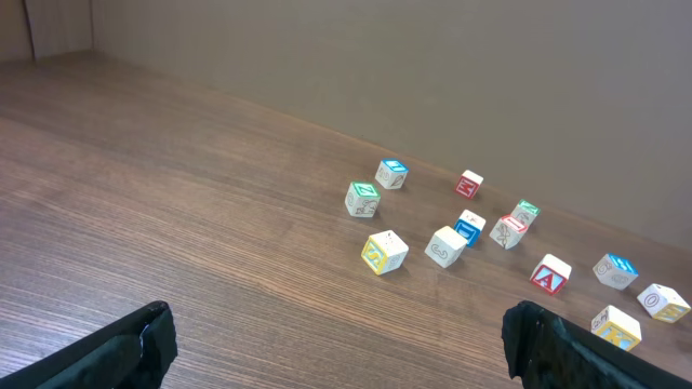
Measured across, the green-faced cube near (363, 195) comes to 1.6 inches.
As the crow flies, the small wooden cube near (616, 329) to the green-faced cube near (363, 195) is 11.2 inches.
The small wooden cube near (616, 329) is at a depth of 13.4 inches.
